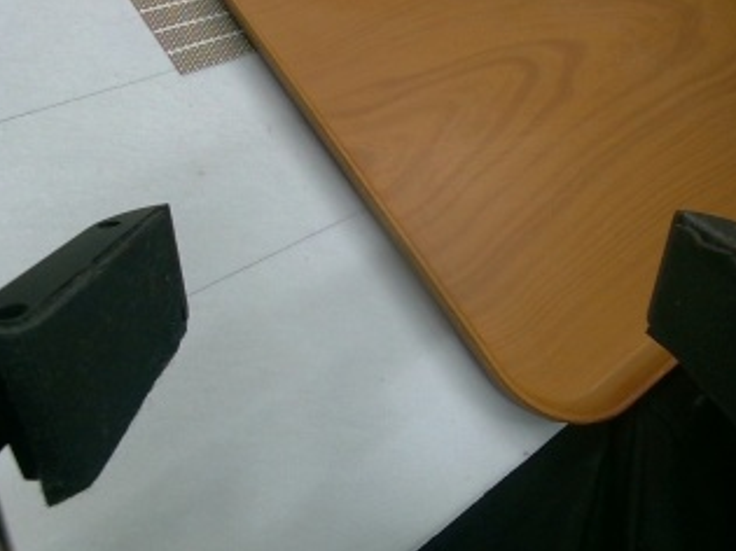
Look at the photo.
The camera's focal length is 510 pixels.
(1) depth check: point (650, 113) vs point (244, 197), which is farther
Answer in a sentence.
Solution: That's point (650, 113).
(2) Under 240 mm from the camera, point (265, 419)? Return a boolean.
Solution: True
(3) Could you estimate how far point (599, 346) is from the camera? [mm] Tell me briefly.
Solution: 188 mm or so.
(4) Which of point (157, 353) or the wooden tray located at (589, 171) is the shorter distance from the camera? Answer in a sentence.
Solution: Point (157, 353) is the nearer one.
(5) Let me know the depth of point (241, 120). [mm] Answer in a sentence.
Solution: Point (241, 120) sits about 204 mm away.
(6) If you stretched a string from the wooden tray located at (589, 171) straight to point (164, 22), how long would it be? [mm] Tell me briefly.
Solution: 195 mm
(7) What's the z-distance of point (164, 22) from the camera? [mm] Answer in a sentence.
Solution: I'd say 218 mm.
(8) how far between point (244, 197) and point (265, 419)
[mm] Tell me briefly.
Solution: About 81 mm apart.
